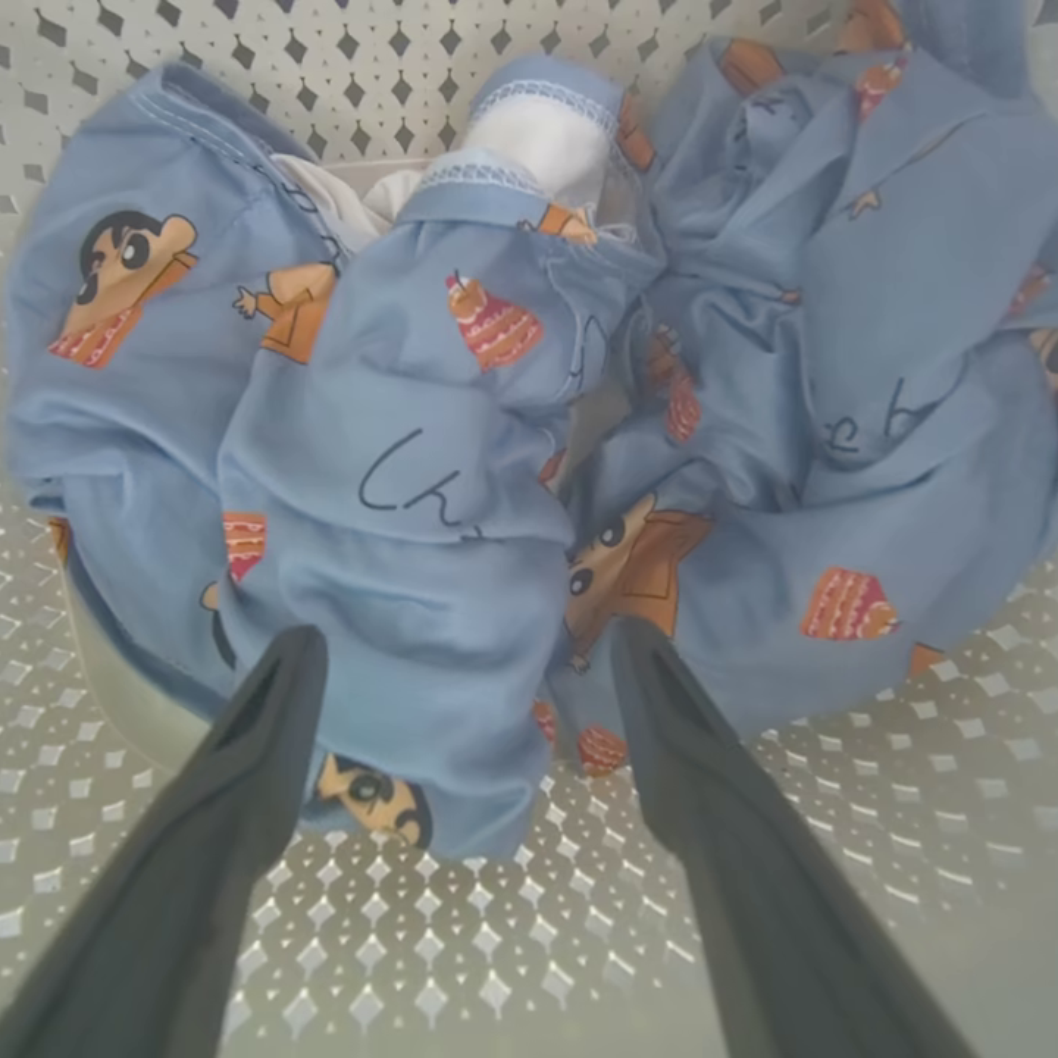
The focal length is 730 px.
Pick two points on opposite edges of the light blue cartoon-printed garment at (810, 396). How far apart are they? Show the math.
Real size ≈ 13.4 cm
Edges: (656, 112), (947, 648)
Size in pixels = √((947 − 656)² + (648 − 112)²) = 610 px
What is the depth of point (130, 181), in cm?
16.7
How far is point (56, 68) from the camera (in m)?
0.152
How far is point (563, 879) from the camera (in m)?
0.156
